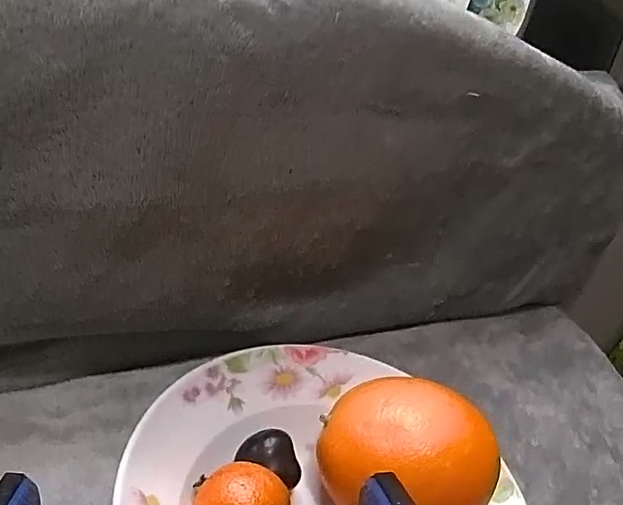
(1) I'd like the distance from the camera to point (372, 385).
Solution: 20.0 centimeters or so.
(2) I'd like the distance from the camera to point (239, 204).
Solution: 20.3 centimeters or so.
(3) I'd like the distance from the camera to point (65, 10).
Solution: 13.1 centimeters or so.
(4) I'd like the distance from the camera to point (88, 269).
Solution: 18.3 centimeters or so.
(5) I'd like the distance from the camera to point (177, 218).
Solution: 19.1 centimeters or so.
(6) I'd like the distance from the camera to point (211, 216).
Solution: 19.9 centimeters or so.
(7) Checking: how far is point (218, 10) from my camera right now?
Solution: 15.7 centimeters from the camera.
